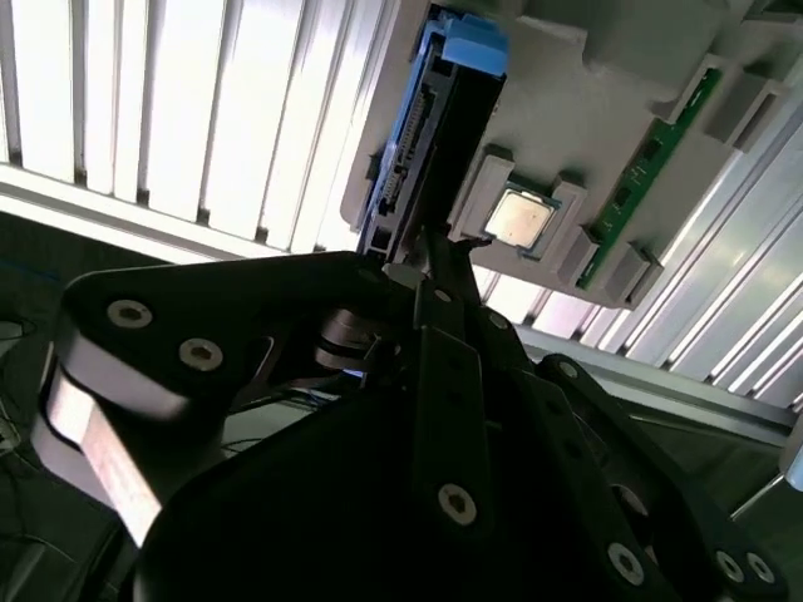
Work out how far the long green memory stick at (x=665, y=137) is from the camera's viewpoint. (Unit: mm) Approx. 264 millimeters.
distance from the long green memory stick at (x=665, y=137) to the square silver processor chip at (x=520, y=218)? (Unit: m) Approx. 0.087 meters.
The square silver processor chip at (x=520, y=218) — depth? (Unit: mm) Approx. 298 millimeters.
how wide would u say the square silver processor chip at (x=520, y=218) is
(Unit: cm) Approx. 3.1 centimeters.
